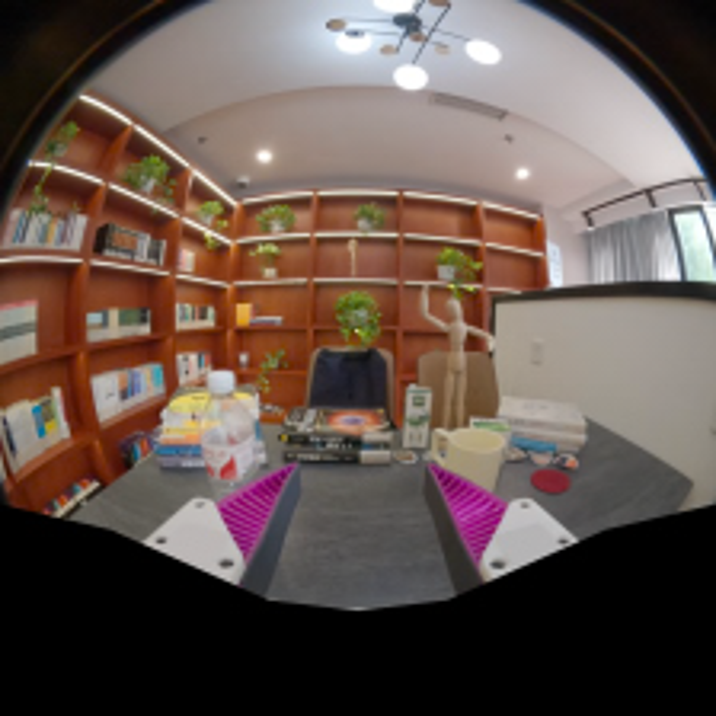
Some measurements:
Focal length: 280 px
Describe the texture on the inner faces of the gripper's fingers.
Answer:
They are lined with a row of parallel ridges or ribs.
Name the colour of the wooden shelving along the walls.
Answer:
Reddish brown
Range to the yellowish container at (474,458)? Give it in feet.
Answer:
1.1 feet.
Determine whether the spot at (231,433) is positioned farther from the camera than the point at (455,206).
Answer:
No.
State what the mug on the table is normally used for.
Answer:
It is normally used for holding drinks such as coffee or tea.
